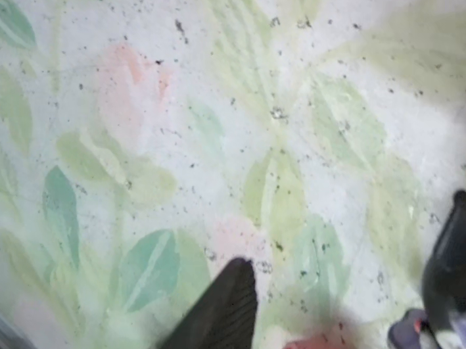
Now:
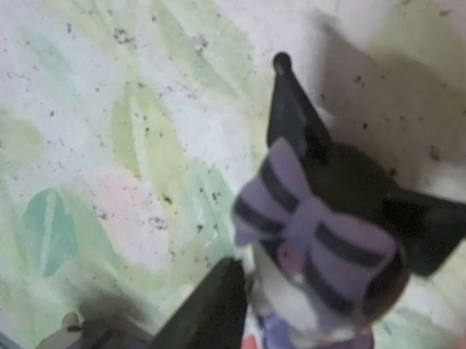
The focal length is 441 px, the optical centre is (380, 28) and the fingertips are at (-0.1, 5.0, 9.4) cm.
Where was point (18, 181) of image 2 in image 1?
[136, 219]
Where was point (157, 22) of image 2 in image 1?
[311, 107]
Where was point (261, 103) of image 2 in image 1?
[384, 176]
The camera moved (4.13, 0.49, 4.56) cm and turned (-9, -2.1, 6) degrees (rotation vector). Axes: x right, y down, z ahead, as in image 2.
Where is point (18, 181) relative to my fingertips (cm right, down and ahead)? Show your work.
Same point in image 1: (136, 219)
Lens distortion: small
Corrected for the turn = (136, 219) rotated by (9, 2.1, -6) degrees = (186, 160)
Disparity in x = 186 − 18 = 168 px
Pixels from centre = 186 − 380 = -194 px
Depth = (focal length × move right − pixels from centre × move ahead) ÷ disparity = (441 × 4.13 − (-194) × 4.56) ÷ 168 = (1821.33 − (-884.64)) ÷ 168 = 2705.97 ÷ 168 = 16.1 cm
Right of the camera ≈ -13.2 cm
Down from the camera ≈ 5.1 cm
Offset = (right, down, depth) − fingertips = (-13.2, 5.1, 16.1) − (-0.1, 5.0, 9.4) = (-13.1, 0.1, 6.7) cm
Between the fingers? no
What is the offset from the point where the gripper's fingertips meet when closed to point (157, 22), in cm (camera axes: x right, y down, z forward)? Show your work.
Same point in image 1: (311, 107)
Lens distortion: small
Corrected for the turn = (311, 107) rotated by (9, 2.1, -6) degrees = (333, 43)
Disparity in x = 333 − 157 = 176 px
Pixels from centre = 333 − 380 = -47 px
Depth = (focal length × move right − pixels from centre × move ahead) ÷ disparity = (441 × 4.13 − (-47) × 4.56) ÷ 176 = (1821.33 − (-214.32)) ÷ 176 = 2035.65 ÷ 176 = 11.6 cm
Right of the camera = (x − centre x) × depth ÷ focal length = (157 − 380) × 11.6 ÷ 441 = -5.9 cm
Down from the camera = (y − centre y) × depth ÷ focal length = (22 − 28) × 11.6 ÷ 441 = -0.2 cm
Offset = (right, down, depth) − fingertips = (-5.9, -0.2, 11.6) − (-0.1, 5.0, 9.4) = (-5.8, -5.2, 2.2) cm
Between the fingers? no
